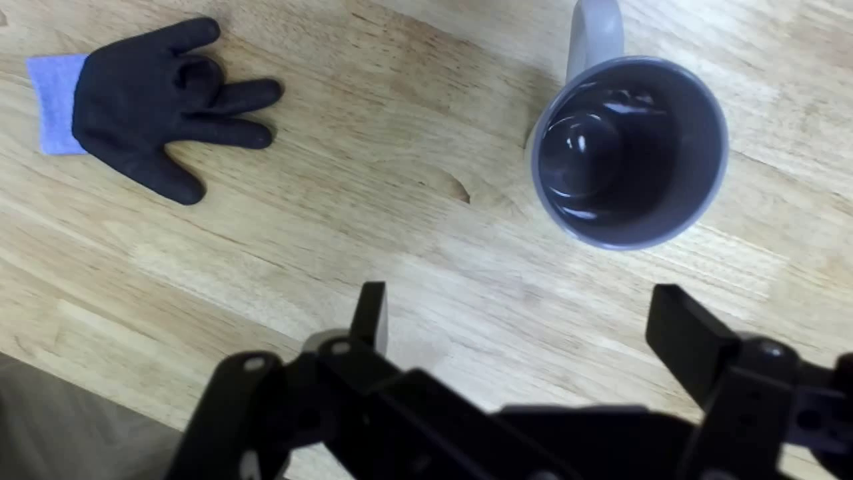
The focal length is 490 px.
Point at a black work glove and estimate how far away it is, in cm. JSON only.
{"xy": [155, 101], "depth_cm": 34.8}
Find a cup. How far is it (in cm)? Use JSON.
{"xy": [626, 151], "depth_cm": 31.9}
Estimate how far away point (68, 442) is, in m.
1.271
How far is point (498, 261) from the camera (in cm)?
36.1
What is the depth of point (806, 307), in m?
0.343
